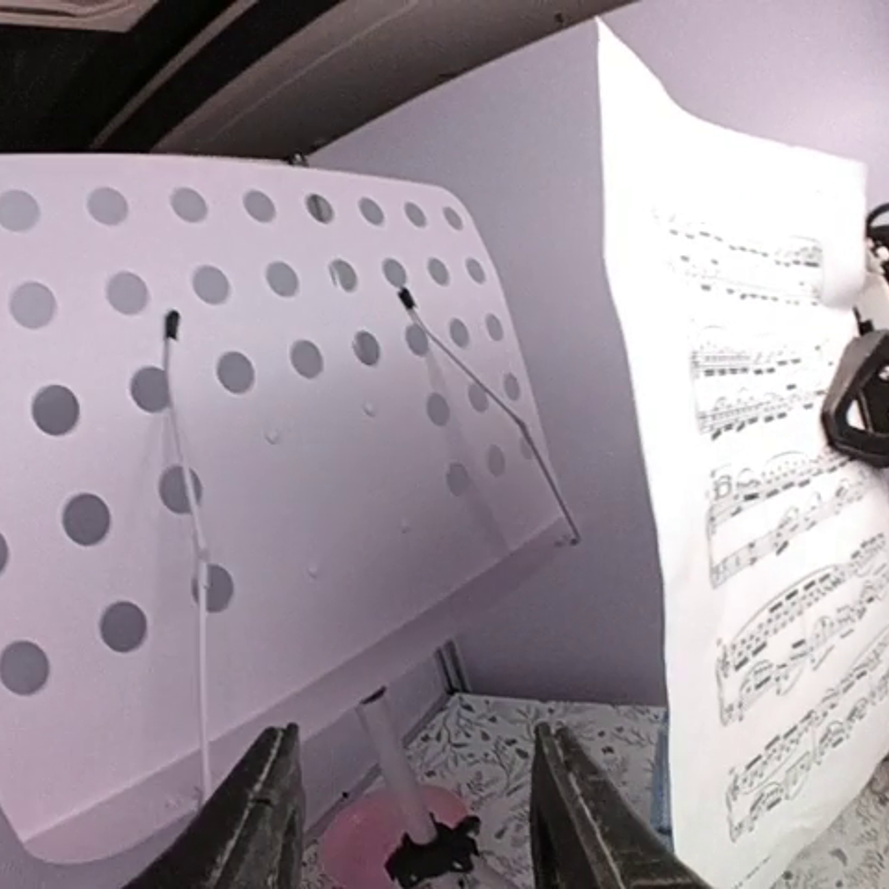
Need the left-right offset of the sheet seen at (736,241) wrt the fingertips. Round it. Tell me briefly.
5 inches right, approximately.
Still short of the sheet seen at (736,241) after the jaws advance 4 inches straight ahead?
yes
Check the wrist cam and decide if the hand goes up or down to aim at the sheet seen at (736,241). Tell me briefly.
Up, toward the sheet seen at (736,241).
